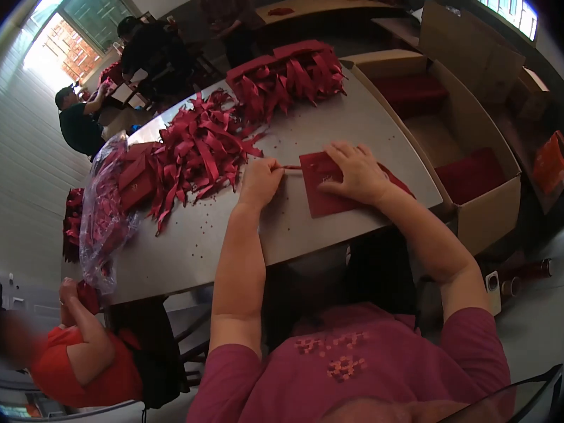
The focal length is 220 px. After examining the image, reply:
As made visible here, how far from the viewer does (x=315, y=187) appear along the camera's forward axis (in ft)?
1.380

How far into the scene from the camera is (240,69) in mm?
492

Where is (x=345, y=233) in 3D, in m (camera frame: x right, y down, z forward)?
(0.128, 0.043, 0.424)

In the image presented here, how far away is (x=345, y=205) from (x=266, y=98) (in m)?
0.354

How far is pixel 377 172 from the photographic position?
1.199ft

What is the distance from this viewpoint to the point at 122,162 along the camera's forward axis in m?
0.605

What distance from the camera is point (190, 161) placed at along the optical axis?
1.671 feet

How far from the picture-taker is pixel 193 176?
52.9 cm

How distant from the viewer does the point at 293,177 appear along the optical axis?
0.486 m

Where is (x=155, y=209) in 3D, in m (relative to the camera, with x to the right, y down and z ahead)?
(-0.346, -0.010, 0.525)

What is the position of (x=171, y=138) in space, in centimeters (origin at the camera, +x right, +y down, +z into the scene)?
(-30.3, -20.8, 52.1)

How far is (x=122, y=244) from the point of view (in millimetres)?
496

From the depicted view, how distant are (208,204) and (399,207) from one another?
1.333 feet

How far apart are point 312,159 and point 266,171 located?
10.2cm

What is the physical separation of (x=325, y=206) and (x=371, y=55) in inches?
29.76

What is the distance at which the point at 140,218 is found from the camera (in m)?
0.523
